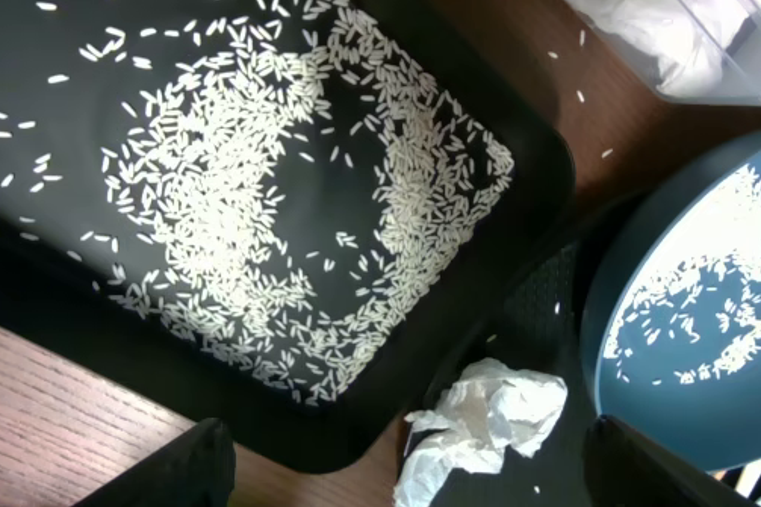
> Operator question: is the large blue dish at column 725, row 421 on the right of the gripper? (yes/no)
yes
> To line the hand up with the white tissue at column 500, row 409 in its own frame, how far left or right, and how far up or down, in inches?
You'd move 1.7 in right and 3.7 in down.
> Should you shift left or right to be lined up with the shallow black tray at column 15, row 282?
For the shallow black tray at column 15, row 282, it's left.
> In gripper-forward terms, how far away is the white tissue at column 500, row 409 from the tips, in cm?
11.5 cm in the pointing direction.
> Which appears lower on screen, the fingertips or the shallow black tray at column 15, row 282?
The fingertips are lower in the photo.
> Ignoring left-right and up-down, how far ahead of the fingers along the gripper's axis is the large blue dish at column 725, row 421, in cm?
The large blue dish at column 725, row 421: 15.9 cm.
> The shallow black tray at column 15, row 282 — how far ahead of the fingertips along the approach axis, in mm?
102 mm in the pointing direction.
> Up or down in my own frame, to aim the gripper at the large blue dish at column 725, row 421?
The gripper should go down.
